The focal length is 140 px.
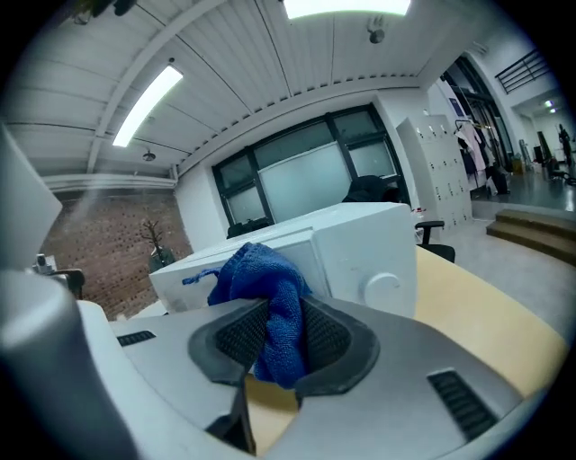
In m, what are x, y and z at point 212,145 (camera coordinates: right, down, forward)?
(-1.436, -1.681, 2.307)

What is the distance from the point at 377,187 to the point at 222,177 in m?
3.09

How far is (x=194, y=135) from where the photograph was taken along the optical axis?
194.5 cm

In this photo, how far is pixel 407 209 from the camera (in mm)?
113

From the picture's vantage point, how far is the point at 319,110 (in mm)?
2011

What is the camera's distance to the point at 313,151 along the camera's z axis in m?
2.39

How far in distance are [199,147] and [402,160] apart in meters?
3.96

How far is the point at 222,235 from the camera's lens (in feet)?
8.83

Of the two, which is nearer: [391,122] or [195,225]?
[391,122]

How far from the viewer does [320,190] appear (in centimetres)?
250.2

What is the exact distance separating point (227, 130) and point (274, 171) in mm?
1235

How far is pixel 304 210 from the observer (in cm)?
264.5

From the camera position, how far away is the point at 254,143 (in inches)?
101.04

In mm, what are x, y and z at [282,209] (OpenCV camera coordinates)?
(-47, -382, 2741)

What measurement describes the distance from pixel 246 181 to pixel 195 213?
136.3 cm

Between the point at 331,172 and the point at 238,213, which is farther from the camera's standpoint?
the point at 238,213

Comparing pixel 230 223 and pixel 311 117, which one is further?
pixel 230 223

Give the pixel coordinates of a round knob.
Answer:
(382, 290)
